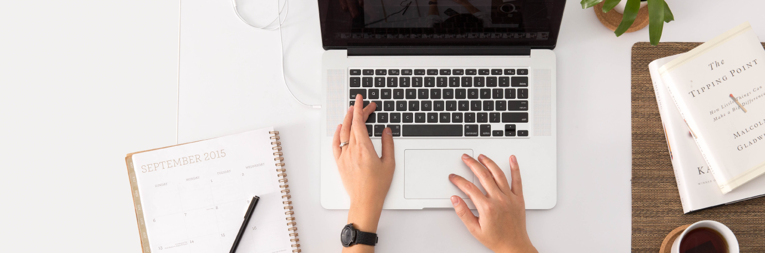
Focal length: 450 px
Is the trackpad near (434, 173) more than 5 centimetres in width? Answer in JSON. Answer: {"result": true}
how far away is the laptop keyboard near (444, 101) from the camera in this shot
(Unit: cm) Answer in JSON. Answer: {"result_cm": 68.5}
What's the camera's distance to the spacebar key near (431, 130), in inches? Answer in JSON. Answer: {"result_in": 26.8}
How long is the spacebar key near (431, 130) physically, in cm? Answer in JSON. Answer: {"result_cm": 9.0}
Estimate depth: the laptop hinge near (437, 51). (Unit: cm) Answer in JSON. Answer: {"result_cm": 69.8}
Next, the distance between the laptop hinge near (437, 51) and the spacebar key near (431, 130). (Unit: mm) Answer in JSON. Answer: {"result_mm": 123}
